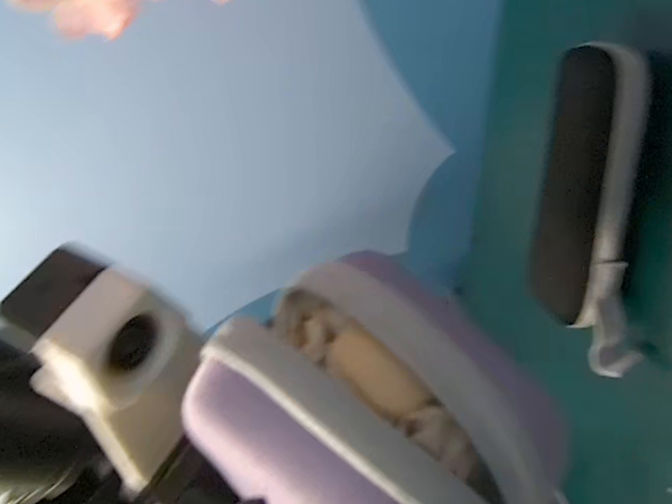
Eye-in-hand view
**Could you estimate how far the spot at pixel (663, 119) is from the camera? I need it in inches.**
15.2 inches

**For this image, determine the depth of the spot at pixel (51, 118). I need it in inches.**
29.8 inches

**How far does the camera sit from the spot at pixel (17, 209)? I need it in inches.**
31.1 inches

**Report the depth value at the spot at pixel (578, 255). I need it in inches.**
16.6 inches

**If I drew a straight line from the spot at pixel (663, 119) to the spot at pixel (538, 250), how long would it be? I need it in inches.**
4.9 inches

